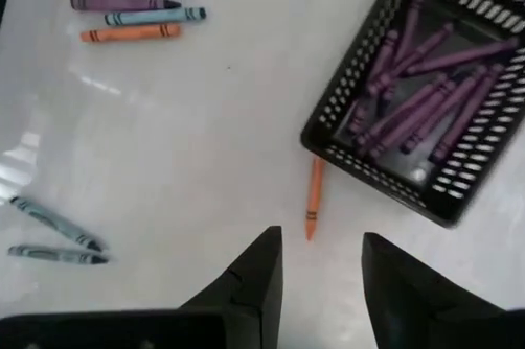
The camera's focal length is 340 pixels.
Query: Which would survive longer if the image were gradually cropped from the left: the orange crayon at (132,32) or the purple crayon at (450,139)?
Result: the purple crayon
Query: Scanning the image column by column from left to right, which do you reach first, the purple crayon at (450,139) or the orange crayon at (132,32)?
Result: the orange crayon
Query: Gripper yanks the teal crayon at (33,209) sideways, camera view: which way does it go, right or left?
Result: right
Query: After a pan to centre the teal crayon at (33,209) that goes twice as far as needed, on which side of centre does the teal crayon at (33,209) end up, right or left?
Result: right
